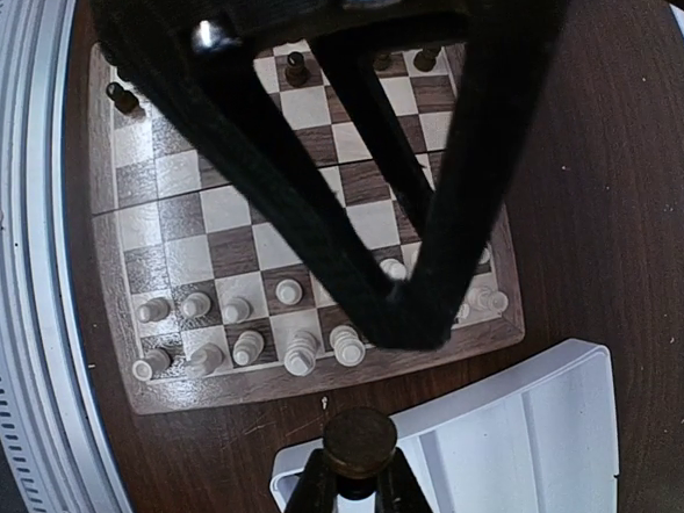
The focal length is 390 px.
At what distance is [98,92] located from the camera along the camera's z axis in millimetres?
238

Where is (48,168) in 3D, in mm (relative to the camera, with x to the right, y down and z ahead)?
(-241, -71, 256)

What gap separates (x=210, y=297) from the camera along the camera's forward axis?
0.24 meters

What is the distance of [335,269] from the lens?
2.62 inches

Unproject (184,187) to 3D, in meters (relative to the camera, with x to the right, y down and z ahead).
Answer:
(-0.104, -0.045, 0.242)

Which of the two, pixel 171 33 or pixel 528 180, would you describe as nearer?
pixel 171 33

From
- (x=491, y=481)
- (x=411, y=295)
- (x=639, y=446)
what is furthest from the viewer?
(x=639, y=446)

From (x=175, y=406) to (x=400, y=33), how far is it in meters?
0.25

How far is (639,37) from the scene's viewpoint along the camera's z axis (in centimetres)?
31.2

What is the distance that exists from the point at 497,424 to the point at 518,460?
46 mm

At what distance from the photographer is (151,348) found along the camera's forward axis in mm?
239

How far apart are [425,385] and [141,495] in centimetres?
25.3

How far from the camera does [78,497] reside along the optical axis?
250mm

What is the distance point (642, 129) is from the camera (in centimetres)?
30.6

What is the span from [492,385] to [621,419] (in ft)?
0.59

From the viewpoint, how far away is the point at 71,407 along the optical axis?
9.96 inches

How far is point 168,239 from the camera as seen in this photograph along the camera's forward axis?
0.791 ft

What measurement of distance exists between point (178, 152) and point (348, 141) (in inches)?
4.52

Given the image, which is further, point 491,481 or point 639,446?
point 639,446

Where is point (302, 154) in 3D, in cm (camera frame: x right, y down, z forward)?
(-0.7, -1.7, 6.4)

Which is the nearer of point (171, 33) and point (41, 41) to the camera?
point (171, 33)

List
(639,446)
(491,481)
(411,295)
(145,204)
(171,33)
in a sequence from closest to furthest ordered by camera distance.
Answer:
1. (171,33)
2. (411,295)
3. (145,204)
4. (491,481)
5. (639,446)

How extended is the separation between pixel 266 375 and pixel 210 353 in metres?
0.04
